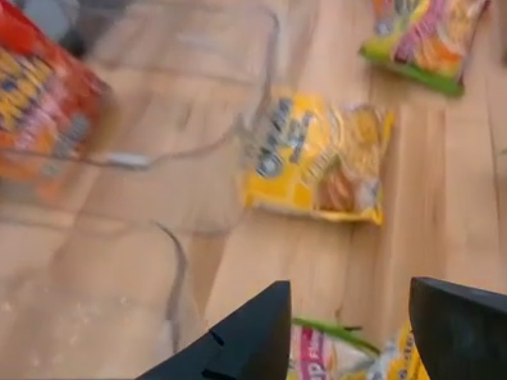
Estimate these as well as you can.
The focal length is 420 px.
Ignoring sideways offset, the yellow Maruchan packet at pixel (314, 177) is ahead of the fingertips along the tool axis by 224 mm.
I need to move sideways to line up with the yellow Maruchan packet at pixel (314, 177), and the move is 8 mm to the left.
